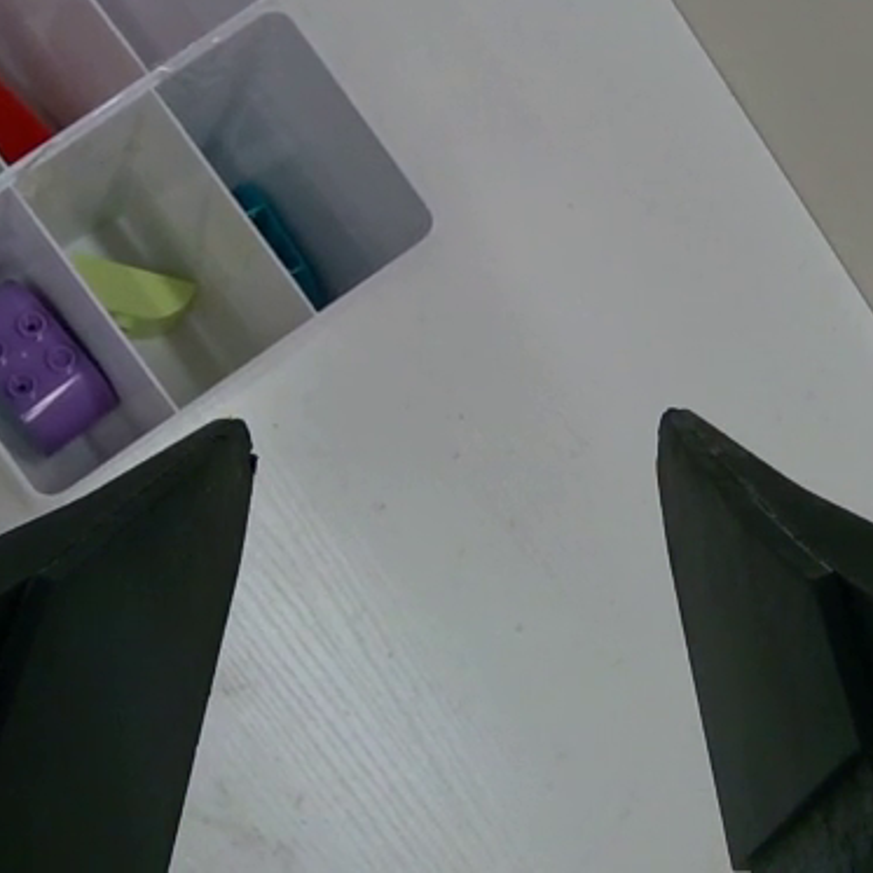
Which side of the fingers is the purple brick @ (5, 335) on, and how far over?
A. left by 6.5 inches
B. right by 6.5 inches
A

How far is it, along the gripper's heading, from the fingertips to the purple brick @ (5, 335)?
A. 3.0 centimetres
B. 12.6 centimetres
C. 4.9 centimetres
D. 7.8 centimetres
B

